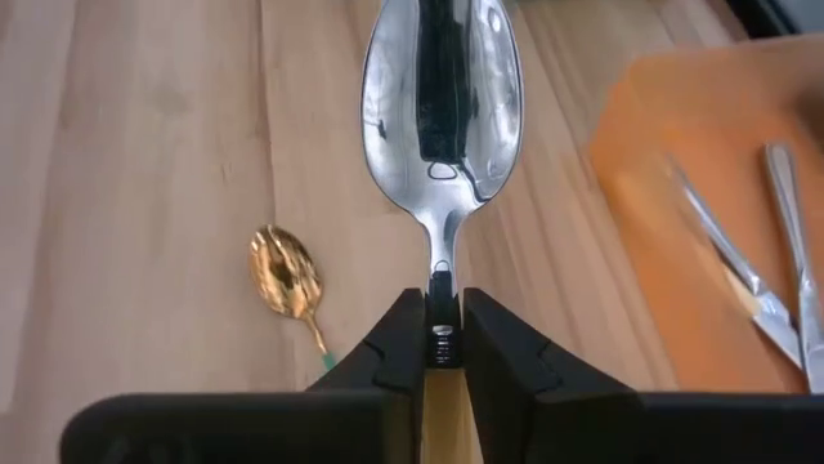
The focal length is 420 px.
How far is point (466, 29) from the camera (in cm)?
10.6
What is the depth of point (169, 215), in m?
0.25
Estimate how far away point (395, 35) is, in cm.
10.5
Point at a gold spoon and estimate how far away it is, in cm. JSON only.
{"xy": [285, 272], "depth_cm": 23.0}
